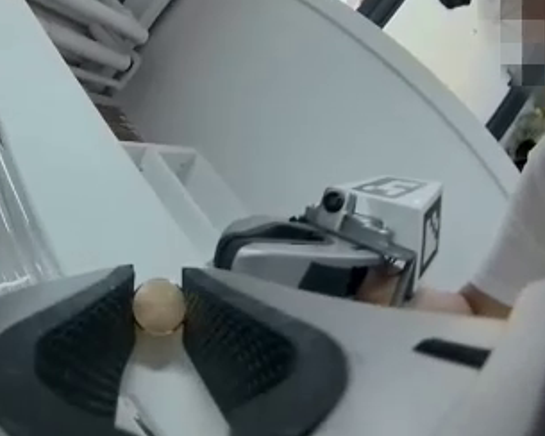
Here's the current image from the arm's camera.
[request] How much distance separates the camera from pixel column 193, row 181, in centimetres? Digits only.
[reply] 92.4
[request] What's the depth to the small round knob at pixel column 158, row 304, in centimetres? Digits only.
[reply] 11.1
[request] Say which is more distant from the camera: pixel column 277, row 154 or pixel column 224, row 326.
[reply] pixel column 277, row 154
